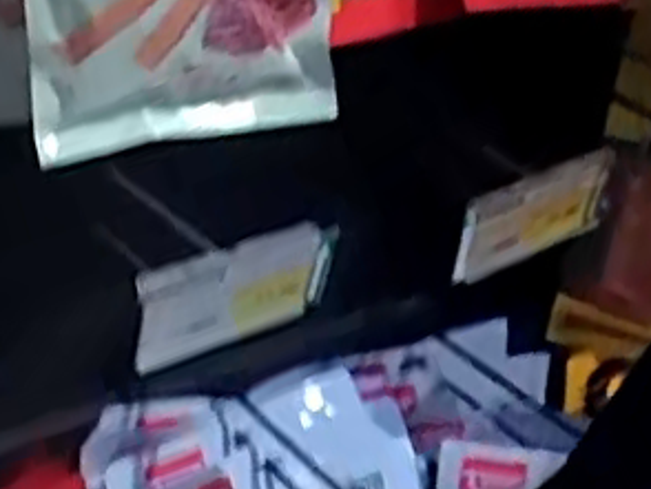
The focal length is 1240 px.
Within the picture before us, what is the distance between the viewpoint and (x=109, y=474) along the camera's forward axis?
79.2 centimetres

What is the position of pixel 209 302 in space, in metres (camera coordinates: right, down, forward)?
(-0.044, 0.022, 0.471)

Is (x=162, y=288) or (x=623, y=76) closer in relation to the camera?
(x=162, y=288)

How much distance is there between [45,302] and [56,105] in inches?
7.74

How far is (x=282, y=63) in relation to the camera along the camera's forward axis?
0.555 meters

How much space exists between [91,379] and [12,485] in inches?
3.25

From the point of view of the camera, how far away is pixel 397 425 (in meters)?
0.896

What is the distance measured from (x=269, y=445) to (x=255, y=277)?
1.208 ft

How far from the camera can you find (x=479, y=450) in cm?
85.2

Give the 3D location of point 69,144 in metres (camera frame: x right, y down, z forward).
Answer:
(-0.108, -0.042, 0.521)

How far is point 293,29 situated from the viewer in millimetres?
550

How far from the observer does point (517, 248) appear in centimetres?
58.3

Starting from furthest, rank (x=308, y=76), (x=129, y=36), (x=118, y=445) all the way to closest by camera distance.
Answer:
(x=118, y=445), (x=308, y=76), (x=129, y=36)

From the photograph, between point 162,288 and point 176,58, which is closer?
point 162,288

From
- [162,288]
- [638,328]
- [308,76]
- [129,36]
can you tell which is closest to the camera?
[162,288]

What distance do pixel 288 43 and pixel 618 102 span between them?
402 millimetres

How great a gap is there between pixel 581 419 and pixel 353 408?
174 millimetres

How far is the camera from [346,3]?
0.605 m

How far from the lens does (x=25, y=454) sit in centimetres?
77.0

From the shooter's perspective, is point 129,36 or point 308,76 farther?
point 308,76

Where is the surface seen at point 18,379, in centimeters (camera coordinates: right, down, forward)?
(-18.6, 8.2, 74.0)

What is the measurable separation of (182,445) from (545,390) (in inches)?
11.03

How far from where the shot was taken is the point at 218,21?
1.726 feet
